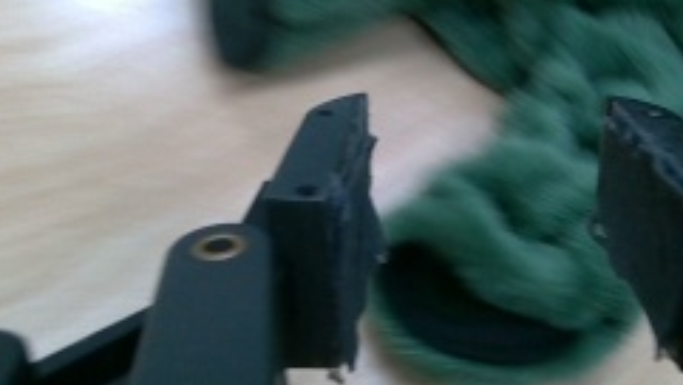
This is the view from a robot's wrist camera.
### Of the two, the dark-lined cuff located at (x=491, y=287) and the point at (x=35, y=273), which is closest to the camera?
The dark-lined cuff located at (x=491, y=287)

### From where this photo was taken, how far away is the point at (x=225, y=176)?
160 mm

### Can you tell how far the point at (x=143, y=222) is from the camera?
151 mm

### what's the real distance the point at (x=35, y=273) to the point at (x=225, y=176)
45 mm

